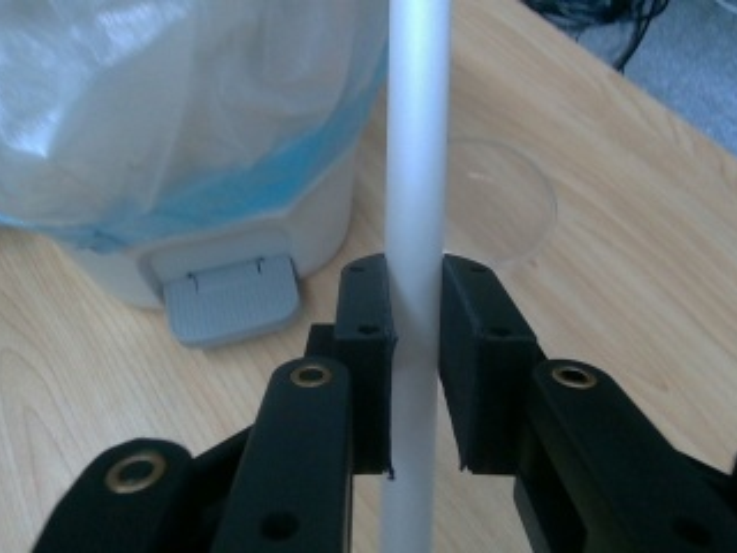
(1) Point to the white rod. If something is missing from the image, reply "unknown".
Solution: (x=413, y=139)
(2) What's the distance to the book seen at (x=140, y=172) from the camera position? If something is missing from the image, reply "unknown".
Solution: unknown
